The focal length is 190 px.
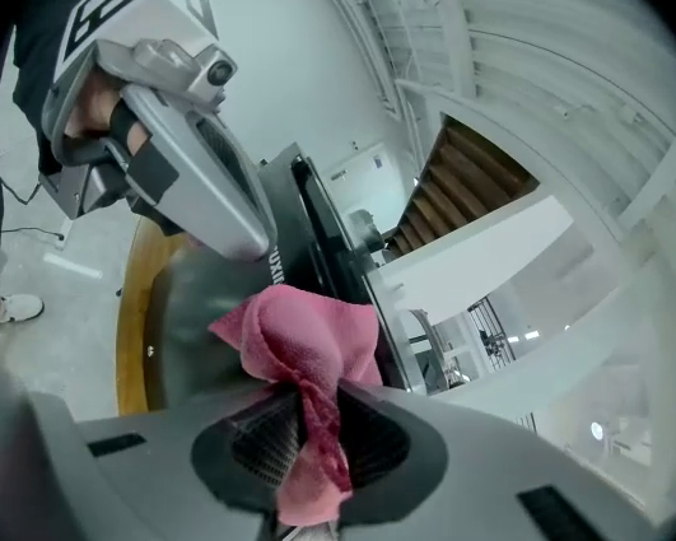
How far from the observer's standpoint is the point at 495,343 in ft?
16.26

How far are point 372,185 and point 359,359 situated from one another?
4.42 m

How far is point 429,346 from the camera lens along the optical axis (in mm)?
1231

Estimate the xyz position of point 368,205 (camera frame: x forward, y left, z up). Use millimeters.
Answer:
(4487, -731, 1541)

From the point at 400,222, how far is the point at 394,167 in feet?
4.71

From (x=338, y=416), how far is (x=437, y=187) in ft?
9.80

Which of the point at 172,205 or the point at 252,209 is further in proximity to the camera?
the point at 252,209

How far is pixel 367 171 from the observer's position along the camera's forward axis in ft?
12.21

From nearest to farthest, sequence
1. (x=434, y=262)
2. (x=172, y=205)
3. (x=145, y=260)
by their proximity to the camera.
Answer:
(x=172, y=205) < (x=145, y=260) < (x=434, y=262)

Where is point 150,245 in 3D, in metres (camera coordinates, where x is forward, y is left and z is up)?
(0.411, 0.535, 0.085)

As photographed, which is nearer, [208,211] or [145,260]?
[208,211]

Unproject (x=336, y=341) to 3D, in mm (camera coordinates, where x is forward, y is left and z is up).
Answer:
(106, 0, -41)

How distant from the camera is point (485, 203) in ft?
5.93

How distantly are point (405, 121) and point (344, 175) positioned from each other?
58.89 inches

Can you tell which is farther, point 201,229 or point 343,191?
point 343,191

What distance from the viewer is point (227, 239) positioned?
0.287ft

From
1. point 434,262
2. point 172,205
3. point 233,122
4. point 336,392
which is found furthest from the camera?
point 233,122

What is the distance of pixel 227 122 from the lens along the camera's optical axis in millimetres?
2215

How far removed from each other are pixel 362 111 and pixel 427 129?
1085mm

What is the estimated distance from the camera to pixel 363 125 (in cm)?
291.1

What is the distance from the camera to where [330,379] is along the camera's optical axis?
0.296 feet

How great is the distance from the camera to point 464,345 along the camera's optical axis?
533.6 centimetres

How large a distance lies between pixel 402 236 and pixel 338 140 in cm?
200.9
